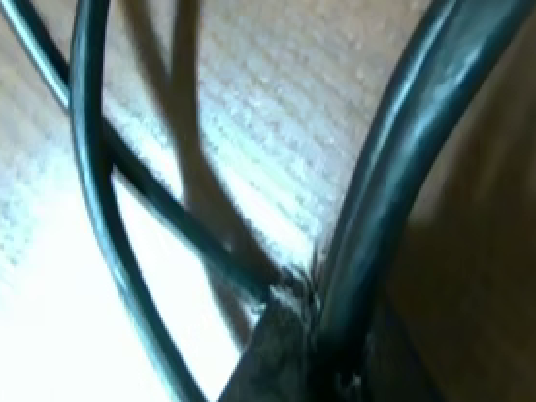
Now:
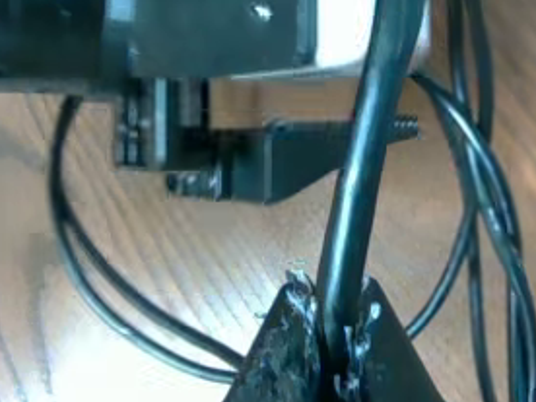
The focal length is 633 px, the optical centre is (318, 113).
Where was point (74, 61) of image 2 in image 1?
moved
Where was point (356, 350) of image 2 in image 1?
on the gripper
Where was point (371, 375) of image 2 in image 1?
on the gripper
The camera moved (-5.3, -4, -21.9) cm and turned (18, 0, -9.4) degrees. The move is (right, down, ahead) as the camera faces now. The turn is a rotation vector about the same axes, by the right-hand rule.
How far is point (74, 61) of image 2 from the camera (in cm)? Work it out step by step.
In image 1: it moved, so can't triangulate
Estimated depth ~ 16.6 cm
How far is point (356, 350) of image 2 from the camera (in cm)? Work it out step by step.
In image 1: it moves with the camera, so can't triangulate
Estimated depth ~ 7.5 cm
